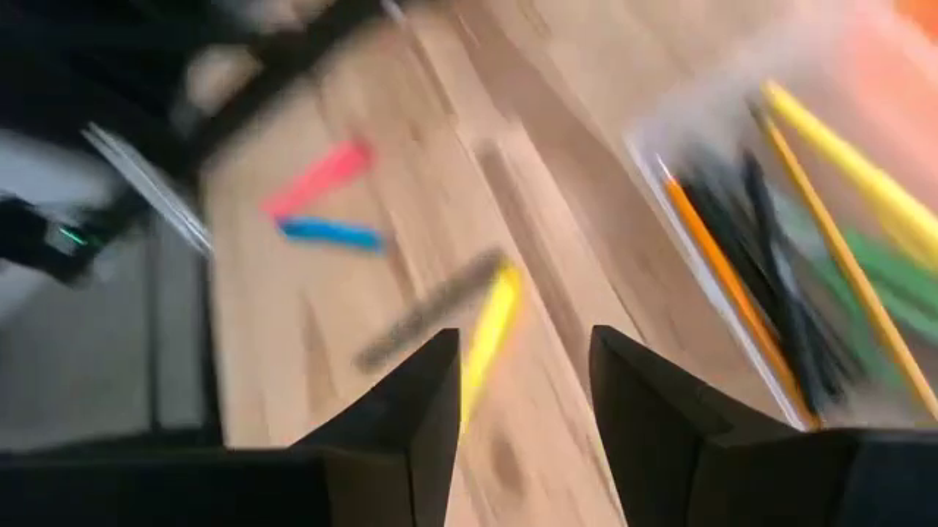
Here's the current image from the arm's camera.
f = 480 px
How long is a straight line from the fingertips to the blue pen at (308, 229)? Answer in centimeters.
36.7 centimeters
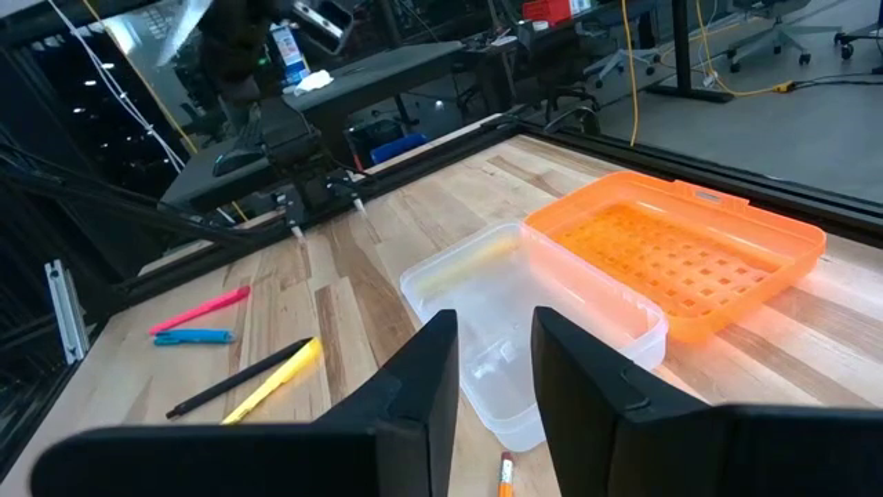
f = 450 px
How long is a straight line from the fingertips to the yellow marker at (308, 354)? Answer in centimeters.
35.3 centimeters
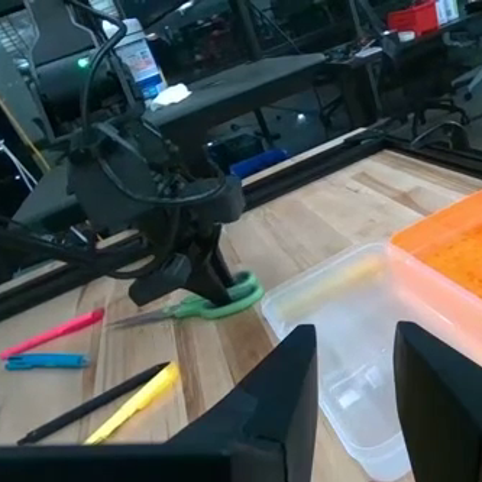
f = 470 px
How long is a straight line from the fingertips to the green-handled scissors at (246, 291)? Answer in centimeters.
40.9 centimeters
